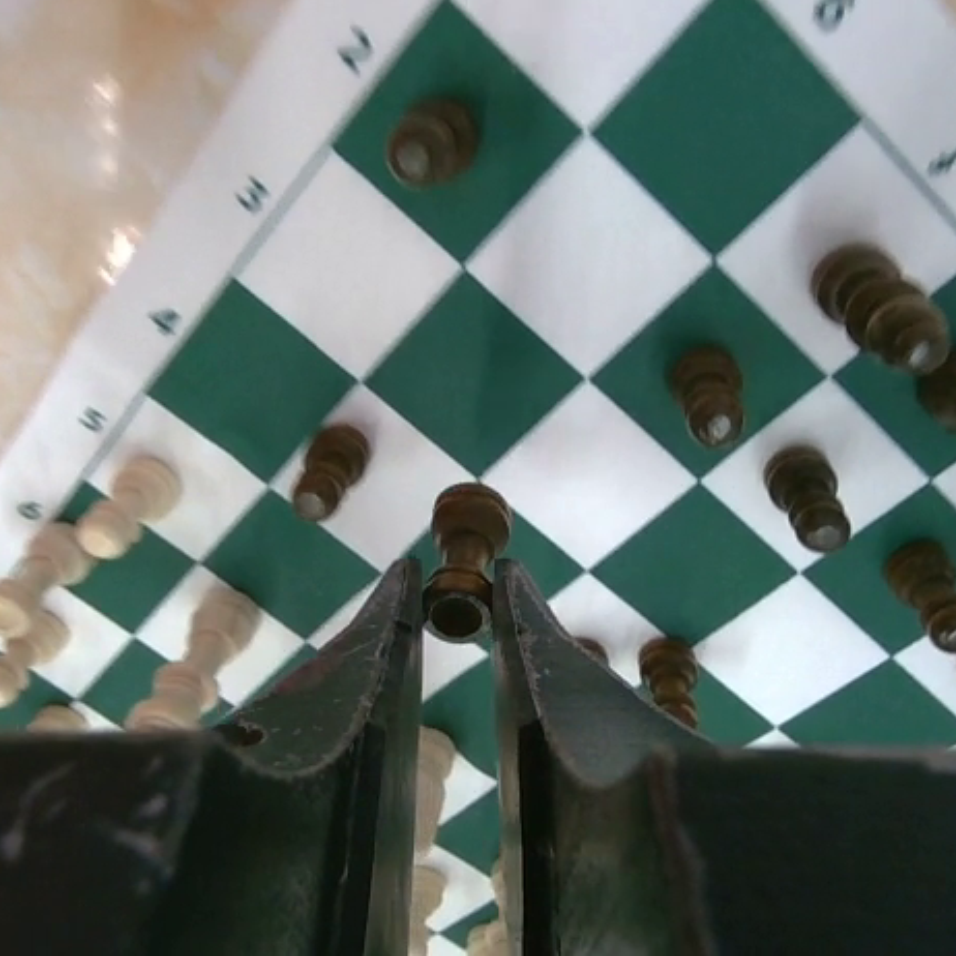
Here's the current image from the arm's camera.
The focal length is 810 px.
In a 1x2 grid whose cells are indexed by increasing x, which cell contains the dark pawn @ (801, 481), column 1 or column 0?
Column 1.

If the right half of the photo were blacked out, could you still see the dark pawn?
No.

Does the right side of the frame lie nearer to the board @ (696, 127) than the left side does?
Yes.

